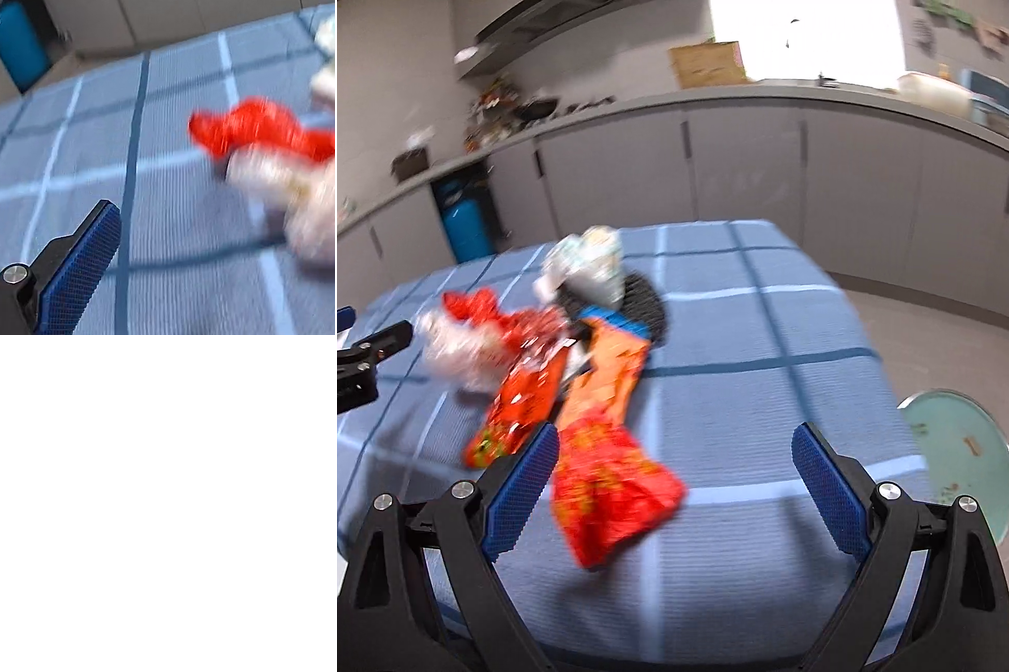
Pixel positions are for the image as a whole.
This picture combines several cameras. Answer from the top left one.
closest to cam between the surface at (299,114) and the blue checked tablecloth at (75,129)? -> surface at (299,114)
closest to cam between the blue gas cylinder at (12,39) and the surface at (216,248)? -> surface at (216,248)
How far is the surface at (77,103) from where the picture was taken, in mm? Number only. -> 449
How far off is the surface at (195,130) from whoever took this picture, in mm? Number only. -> 240
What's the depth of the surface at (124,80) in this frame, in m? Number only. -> 0.443
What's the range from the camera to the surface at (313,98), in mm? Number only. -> 272
